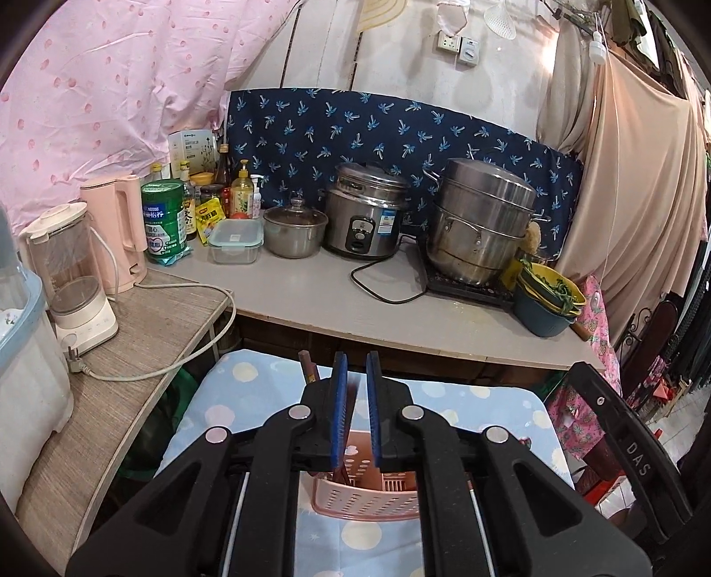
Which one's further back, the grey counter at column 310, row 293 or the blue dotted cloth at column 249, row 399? the grey counter
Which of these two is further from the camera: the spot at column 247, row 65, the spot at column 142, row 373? the spot at column 247, row 65
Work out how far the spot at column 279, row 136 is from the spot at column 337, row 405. 41.5 in
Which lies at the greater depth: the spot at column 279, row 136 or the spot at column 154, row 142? the spot at column 279, row 136
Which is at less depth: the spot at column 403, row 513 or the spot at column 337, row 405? the spot at column 337, row 405
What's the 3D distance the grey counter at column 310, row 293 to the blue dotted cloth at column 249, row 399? 11.7 in
